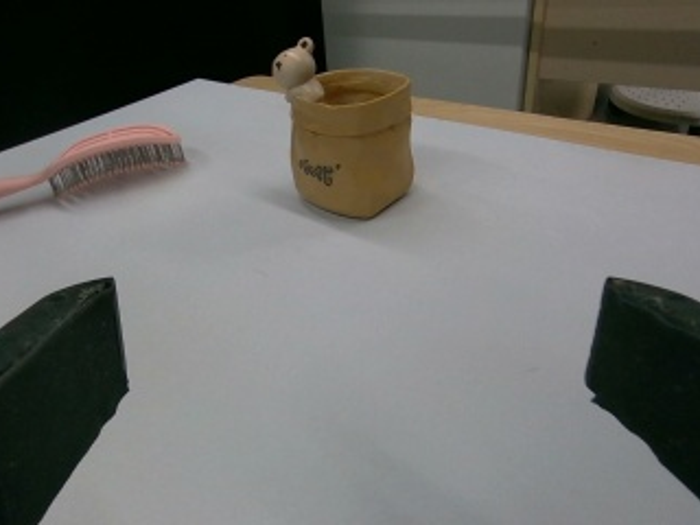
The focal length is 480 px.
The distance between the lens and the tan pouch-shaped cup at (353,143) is 283 mm.
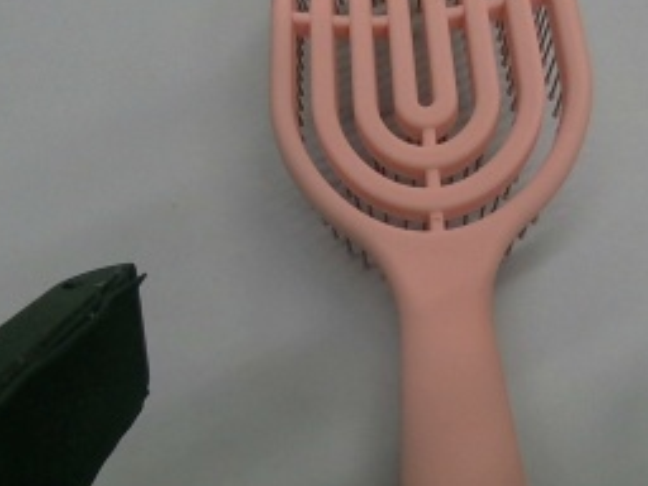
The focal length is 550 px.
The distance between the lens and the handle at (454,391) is 107 mm.
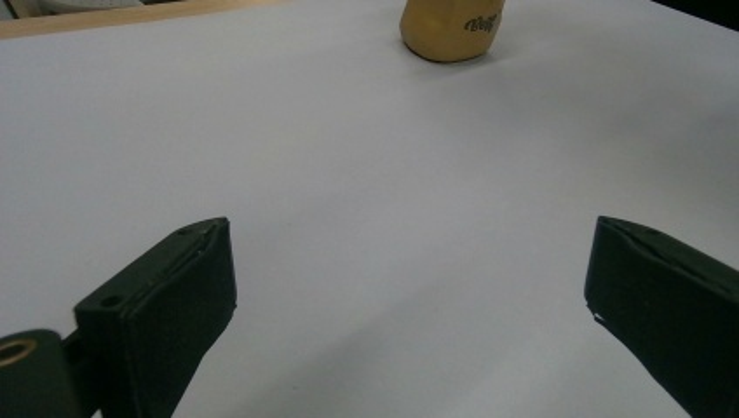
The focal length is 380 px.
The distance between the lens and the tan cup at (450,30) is 299 mm.
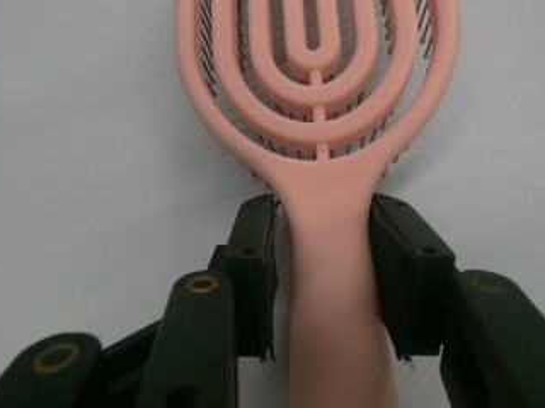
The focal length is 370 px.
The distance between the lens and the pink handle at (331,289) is 80 mm.
